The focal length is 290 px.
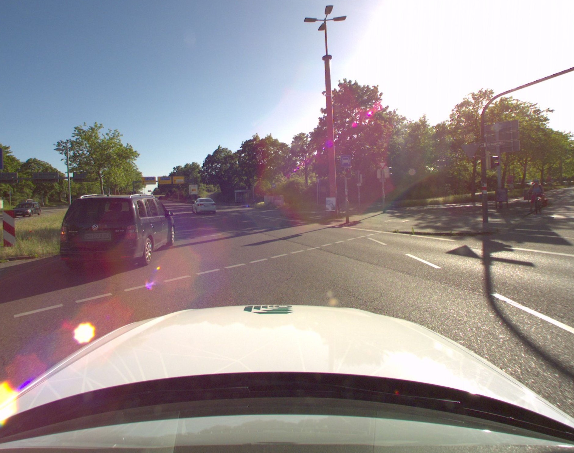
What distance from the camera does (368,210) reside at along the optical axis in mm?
22500

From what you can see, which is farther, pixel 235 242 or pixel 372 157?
pixel 372 157

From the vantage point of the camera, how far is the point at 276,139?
4770 centimetres

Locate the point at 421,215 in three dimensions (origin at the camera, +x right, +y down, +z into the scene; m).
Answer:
(7.47, -0.70, 17.21)

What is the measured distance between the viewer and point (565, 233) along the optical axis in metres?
9.90

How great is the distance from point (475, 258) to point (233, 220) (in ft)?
44.1

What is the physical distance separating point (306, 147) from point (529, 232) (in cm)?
2930

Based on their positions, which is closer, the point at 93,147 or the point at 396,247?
the point at 396,247

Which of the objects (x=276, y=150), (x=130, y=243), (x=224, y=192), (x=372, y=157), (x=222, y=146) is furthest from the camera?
(x=224, y=192)

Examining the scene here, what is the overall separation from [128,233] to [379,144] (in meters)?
32.2

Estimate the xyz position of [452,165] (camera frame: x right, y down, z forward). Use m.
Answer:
(28.97, -10.81, 53.52)

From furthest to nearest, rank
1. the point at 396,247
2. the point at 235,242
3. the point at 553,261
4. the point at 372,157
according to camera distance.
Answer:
the point at 372,157, the point at 235,242, the point at 396,247, the point at 553,261

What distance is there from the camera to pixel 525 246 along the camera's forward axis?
812cm

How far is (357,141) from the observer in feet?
118

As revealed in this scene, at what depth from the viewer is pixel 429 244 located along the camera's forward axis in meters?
8.54

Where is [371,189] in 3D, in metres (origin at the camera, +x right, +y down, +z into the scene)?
(10.06, -4.47, 36.35)

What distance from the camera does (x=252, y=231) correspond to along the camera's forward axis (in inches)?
483

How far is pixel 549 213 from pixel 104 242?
1885 centimetres

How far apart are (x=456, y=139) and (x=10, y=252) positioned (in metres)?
37.0

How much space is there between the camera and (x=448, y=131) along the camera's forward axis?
34.3 m

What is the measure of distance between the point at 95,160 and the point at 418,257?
126 feet

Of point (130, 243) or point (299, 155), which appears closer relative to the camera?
point (130, 243)

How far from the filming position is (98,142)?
3716 cm
